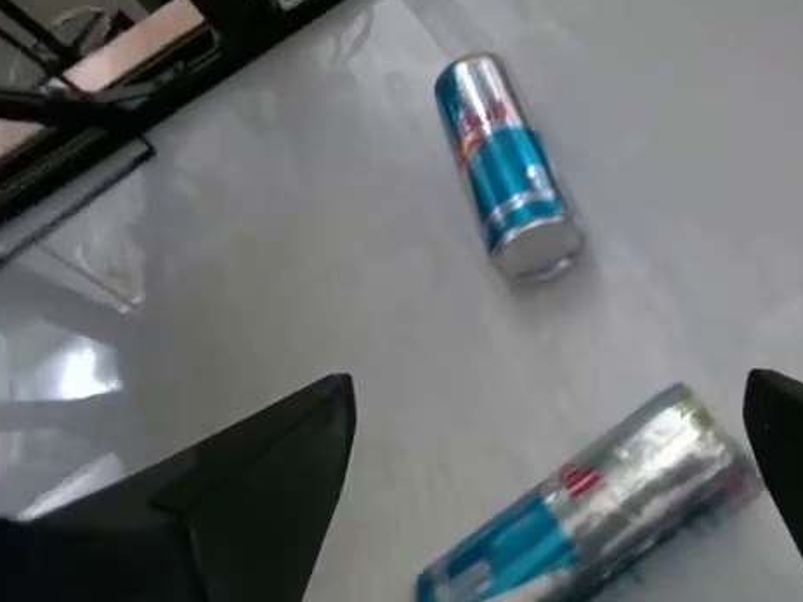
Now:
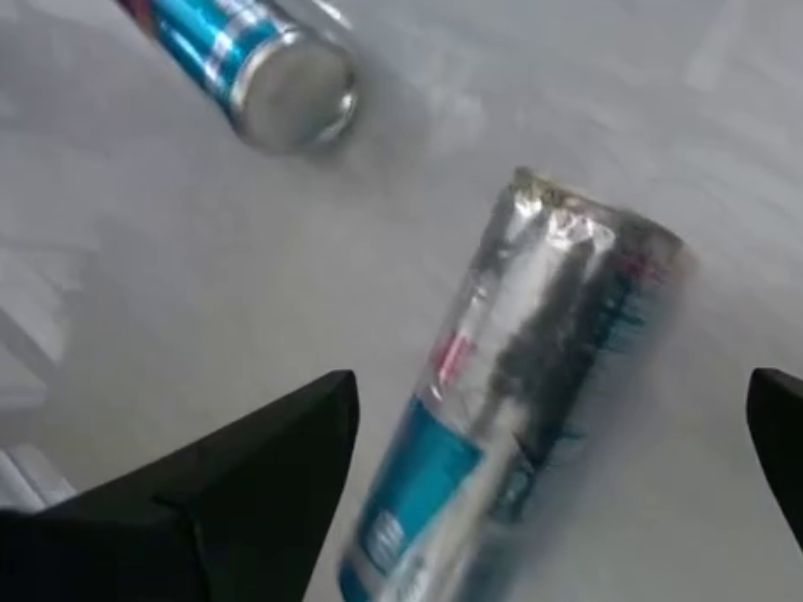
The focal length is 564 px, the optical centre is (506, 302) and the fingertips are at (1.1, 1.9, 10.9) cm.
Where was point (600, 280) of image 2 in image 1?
[708, 483]
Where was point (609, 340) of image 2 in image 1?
[691, 523]
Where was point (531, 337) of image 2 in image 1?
[646, 497]
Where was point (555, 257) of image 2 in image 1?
[688, 456]
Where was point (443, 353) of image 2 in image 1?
[577, 476]
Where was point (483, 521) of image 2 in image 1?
out of view
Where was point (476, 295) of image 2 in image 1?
[620, 454]
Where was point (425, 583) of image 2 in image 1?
out of view
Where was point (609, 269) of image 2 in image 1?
[717, 480]
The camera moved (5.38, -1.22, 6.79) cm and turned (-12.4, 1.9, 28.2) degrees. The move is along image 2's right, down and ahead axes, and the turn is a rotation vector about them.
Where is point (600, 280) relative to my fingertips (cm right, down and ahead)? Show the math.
In image 1: (708, 483)
Lens distortion: small
Corrected for the turn = (708, 483) rotated by (12.4, -1.9, -28.2) degrees = (713, 252)
Disparity in x = 713 - 600 = 113 px
Pixels from centre = 713 - 506 = 207 px
Depth = (focal length × move right - pixels from centre × move ahead) / disparity = (564 × 5.38 - 207 × 6.79) / 113 = (3034.32 - 1405.53) / 113 = 1628.79 / 113 = 14.4 cm
Right of the camera = (x - centre x) × depth / focal length = (600 - 506) × 14.4 / 564 = 2.4 cm
Down from the camera = (y - centre y) × depth / focal length = (280 - 302) × 14.4 / 564 = -0.6 cm
Offset = (right, down, depth) - fingertips = (2.4, -0.6, 14.4) - (1.1, 1.9, 10.9) = (1.3, -2.5, 3.5) cm
Between the fingers? no
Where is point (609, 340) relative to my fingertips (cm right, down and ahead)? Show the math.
In image 1: (691, 523)
Lens distortion: small
Corrected for the turn = (691, 523) rotated by (12.4, -1.9, -28.2) degrees = (714, 293)
Disparity in x = 714 - 609 = 105 px
Pixels from centre = 714 - 506 = 208 px
Depth = (focal length × move right - pixels from centre × move ahead) / disparity = (564 × 5.38 - 208 × 6.79) / 105 = (3034.32 - 1412.32) / 105 = 1622 / 105 = 15.4 cm
Right of the camera = (x - centre x) × depth / focal length = (609 - 506) × 15.4 / 564 = 2.8 cm
Down from the camera = (y - centre y) × depth / focal length = (340 - 302) × 15.4 / 564 = 1.0 cm
Offset = (right, down, depth) - fingertips = (2.8, 1.0, 15.4) - (1.1, 1.9, 10.9) = (1.7, -0.9, 4.5) cm
Between the fingers? no
